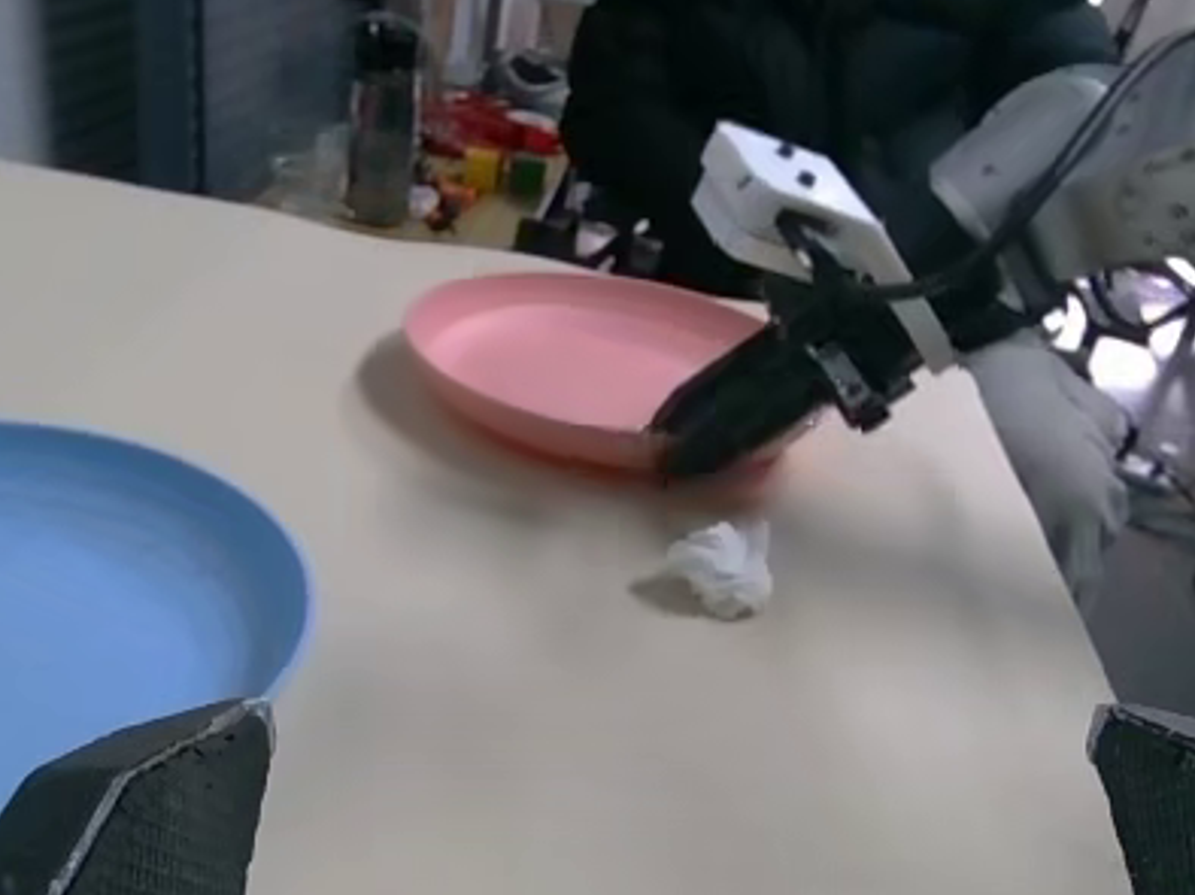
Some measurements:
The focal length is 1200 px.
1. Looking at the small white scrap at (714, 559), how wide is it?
4cm.
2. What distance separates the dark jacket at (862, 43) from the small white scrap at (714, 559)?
81cm.
